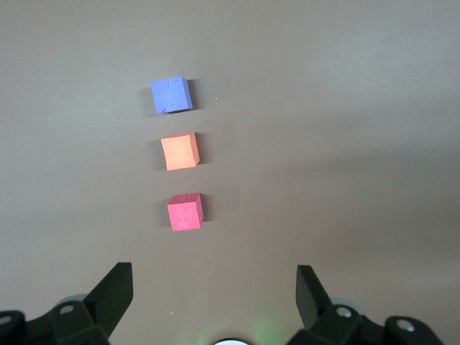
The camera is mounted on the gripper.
the purple block at pixel (171,93) how wide
(in metres) Round it. Number only.
Answer:
0.07
What's the depth to the purple block at pixel (171,93)? (in metres) Round it. Number only.
Answer:
0.52
What's the depth to the orange block at pixel (180,147)? (in metres) Round it. Number only.
Answer:
0.54
